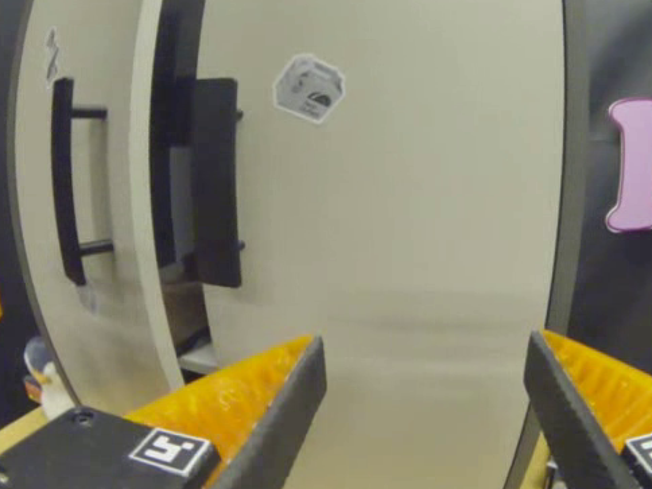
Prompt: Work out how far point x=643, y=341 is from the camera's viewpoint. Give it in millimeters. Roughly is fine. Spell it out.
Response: Seven hundred nine millimetres

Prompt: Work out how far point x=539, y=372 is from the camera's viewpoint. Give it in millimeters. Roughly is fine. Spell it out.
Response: One hundred twenty-six millimetres

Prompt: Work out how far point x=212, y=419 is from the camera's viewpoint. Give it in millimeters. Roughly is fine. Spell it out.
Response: One hundred six millimetres

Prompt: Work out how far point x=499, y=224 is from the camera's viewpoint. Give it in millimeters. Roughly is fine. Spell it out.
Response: Two hundred forty millimetres

